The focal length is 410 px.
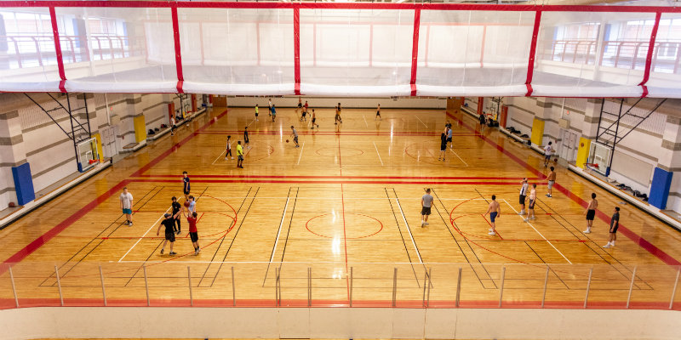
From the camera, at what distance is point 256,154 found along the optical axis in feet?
82.3

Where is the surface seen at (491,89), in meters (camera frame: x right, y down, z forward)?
(3.44, -1.83, 9.43)

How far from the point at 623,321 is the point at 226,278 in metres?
9.93

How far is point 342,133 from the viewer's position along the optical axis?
31.2 metres

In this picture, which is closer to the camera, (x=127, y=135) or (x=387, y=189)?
(x=387, y=189)

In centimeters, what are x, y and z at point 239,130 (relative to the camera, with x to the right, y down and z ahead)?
(-763, -299, 3128)

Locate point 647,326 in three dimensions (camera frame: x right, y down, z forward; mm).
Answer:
(7735, 3958, 10430)

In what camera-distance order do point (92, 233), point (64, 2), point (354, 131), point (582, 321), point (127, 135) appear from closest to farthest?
1. point (64, 2)
2. point (582, 321)
3. point (92, 233)
4. point (127, 135)
5. point (354, 131)

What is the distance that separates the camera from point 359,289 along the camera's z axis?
9938 mm

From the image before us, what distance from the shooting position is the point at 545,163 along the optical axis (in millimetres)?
23484

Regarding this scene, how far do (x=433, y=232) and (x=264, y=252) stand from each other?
611cm

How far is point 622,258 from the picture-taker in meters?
13.4

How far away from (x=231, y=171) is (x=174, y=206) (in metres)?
7.28

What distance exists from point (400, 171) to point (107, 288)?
50.5ft

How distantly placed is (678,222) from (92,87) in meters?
19.8

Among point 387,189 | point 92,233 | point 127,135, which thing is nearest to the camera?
point 92,233

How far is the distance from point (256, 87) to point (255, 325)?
588cm

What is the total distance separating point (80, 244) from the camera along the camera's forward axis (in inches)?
547

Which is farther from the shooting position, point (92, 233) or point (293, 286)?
point (92, 233)

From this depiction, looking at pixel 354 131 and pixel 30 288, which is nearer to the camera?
pixel 30 288

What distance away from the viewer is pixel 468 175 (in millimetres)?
21578

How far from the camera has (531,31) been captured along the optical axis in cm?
888

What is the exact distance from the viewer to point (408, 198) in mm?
18469
